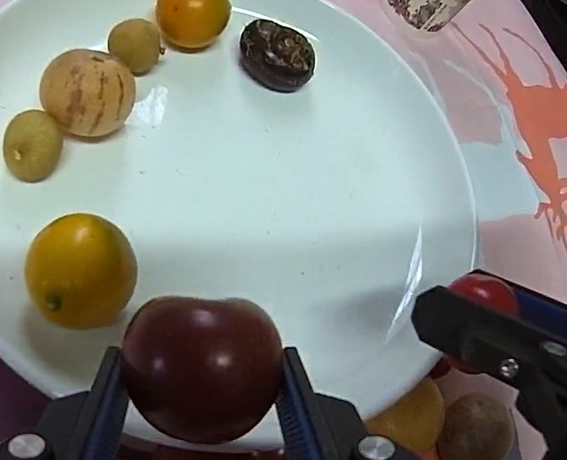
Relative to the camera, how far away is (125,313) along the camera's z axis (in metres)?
0.17

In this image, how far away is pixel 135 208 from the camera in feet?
0.63

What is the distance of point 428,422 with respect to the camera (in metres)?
0.18

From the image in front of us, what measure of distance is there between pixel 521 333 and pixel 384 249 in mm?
116

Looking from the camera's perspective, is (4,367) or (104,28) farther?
(104,28)

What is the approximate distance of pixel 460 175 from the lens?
0.787 ft

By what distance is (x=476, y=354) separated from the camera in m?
0.12

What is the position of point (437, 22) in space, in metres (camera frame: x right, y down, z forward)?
(0.123, -0.156, 0.324)

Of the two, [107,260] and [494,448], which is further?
[494,448]

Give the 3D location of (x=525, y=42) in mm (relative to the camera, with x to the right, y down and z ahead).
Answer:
(250, -184, 402)

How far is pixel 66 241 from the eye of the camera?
13.5 cm

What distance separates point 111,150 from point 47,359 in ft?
0.34

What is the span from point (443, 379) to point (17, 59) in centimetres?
26.2

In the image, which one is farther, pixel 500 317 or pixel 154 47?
pixel 154 47

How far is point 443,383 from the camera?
8.73 inches

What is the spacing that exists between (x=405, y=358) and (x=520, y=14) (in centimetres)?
43.7

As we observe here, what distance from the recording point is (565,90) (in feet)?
1.28

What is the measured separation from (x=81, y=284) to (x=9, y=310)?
0.03 metres

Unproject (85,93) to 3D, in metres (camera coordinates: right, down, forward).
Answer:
(-0.076, -0.055, 0.168)

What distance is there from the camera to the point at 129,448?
0.512 feet

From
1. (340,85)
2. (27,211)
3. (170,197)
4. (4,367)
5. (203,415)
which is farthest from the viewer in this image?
(340,85)

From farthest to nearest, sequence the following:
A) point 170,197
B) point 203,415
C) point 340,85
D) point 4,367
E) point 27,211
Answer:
point 340,85 > point 170,197 > point 27,211 > point 4,367 > point 203,415

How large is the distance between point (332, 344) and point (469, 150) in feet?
0.58
